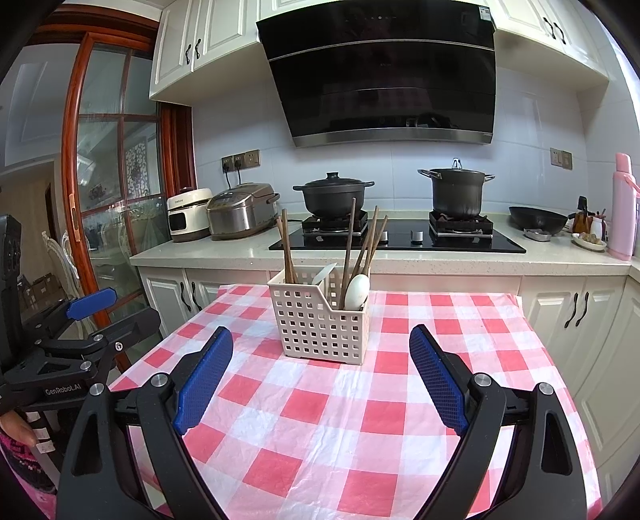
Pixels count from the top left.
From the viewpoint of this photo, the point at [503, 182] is 91.0 centimetres away.
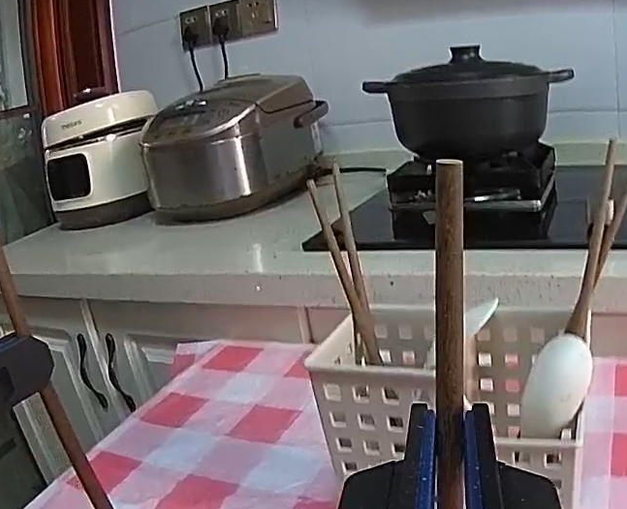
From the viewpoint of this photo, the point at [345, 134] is 123.2 centimetres away.
